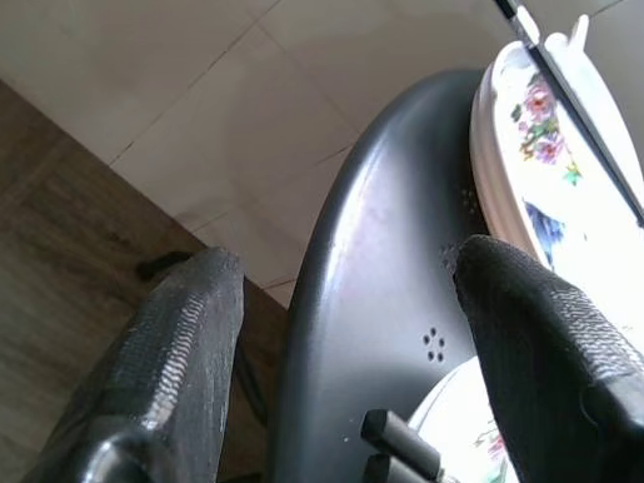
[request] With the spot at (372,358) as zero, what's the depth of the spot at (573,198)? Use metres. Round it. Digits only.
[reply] 0.10
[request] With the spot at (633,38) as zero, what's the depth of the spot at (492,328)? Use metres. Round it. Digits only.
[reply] -0.36
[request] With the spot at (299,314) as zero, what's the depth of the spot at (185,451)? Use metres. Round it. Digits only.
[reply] -0.13
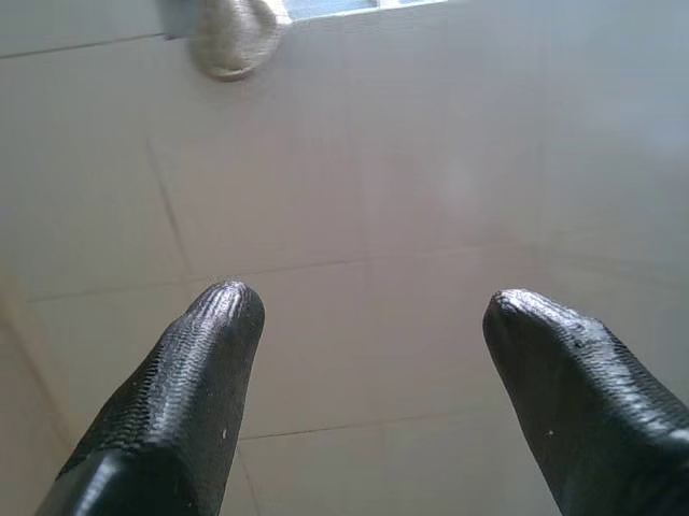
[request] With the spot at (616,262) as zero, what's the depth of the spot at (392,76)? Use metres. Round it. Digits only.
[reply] -0.09
